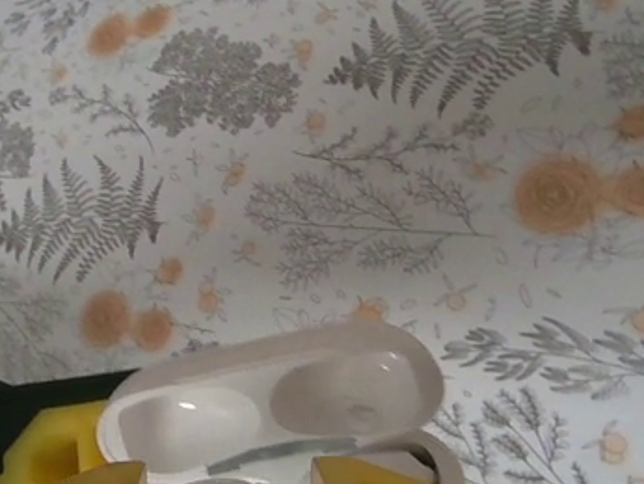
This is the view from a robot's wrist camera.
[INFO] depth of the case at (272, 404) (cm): 12.4
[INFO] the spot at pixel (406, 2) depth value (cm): 48.0
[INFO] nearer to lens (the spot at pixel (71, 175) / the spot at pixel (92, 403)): spot at pixel (92, 403)
